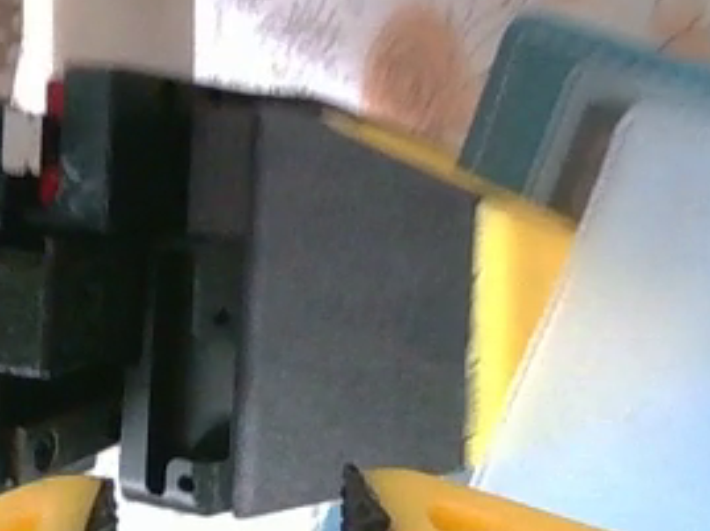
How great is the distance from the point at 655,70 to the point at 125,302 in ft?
0.279

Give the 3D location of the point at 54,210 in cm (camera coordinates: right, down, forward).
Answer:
(-4.4, -0.8, 14.7)

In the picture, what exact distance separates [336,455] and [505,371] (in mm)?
27

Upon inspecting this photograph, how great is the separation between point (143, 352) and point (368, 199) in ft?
0.147

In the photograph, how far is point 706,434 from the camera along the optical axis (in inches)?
5.75

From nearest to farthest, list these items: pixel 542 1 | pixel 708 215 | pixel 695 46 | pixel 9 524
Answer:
1. pixel 9 524
2. pixel 708 215
3. pixel 695 46
4. pixel 542 1

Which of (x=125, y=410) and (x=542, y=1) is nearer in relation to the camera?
(x=125, y=410)

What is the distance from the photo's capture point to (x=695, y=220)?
0.139m

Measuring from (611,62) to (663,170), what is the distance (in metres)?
0.027

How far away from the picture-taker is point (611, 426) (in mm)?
142

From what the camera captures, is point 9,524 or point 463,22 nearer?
point 9,524

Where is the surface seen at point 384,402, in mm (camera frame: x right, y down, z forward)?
(4, 18, 146)

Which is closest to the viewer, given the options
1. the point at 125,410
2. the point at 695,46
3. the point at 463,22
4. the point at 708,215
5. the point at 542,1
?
the point at 708,215

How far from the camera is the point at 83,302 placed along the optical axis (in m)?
0.145

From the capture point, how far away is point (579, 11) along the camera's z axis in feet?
0.694

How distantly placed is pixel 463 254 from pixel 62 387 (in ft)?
0.210

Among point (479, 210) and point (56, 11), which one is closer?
point (479, 210)

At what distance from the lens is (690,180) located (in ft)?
0.447

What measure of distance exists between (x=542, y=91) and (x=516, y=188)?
0.015 meters

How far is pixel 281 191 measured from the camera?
0.477ft

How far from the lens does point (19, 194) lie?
0.477 ft

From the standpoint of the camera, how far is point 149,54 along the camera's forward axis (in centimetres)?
19.5

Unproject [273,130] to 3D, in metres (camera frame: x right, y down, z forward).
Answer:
(-0.012, -0.019, 0.145)
